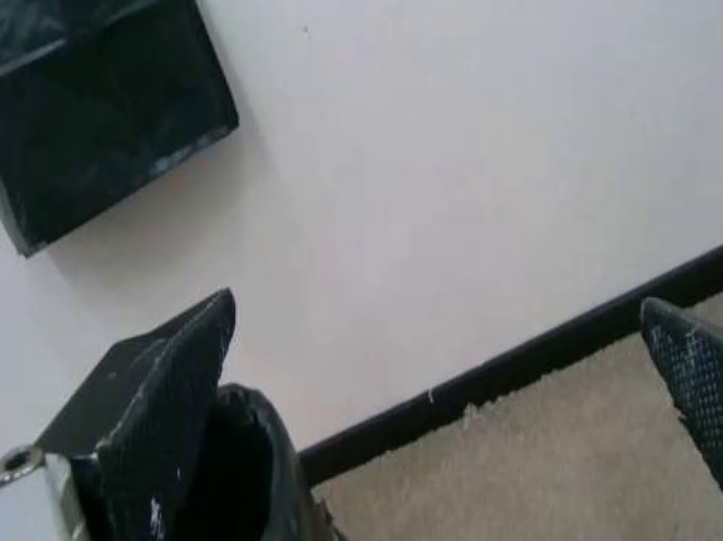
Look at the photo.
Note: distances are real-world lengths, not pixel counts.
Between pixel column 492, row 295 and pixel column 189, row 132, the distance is 15.6 inches.
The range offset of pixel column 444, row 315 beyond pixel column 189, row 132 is 5.1 inches.
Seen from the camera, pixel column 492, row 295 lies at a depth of 23.9 inches.
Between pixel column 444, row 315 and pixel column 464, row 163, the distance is 6.2 inches.
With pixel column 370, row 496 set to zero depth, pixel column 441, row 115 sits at -4.5 inches.
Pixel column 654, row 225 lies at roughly 22.9 inches from the camera.
